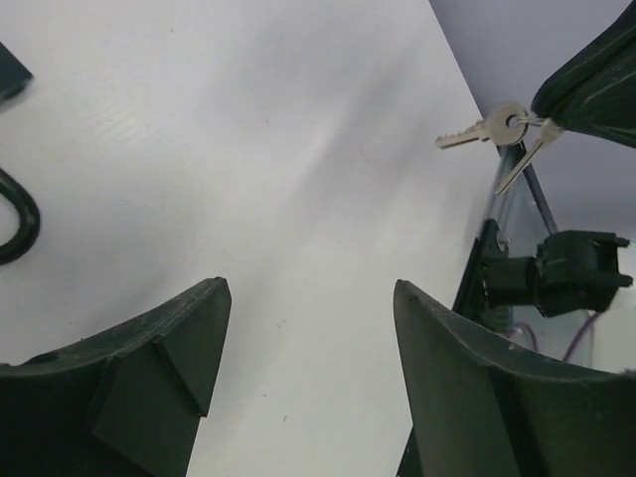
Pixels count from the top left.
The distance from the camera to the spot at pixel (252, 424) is 251 mm.
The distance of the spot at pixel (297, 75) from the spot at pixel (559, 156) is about 539 mm.
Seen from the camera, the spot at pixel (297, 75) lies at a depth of 321 mm.
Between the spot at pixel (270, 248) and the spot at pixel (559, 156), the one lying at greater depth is the spot at pixel (559, 156).
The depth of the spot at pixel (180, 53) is 248 mm.
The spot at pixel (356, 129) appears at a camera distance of 369 mm.
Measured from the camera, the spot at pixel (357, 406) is 321 mm away.
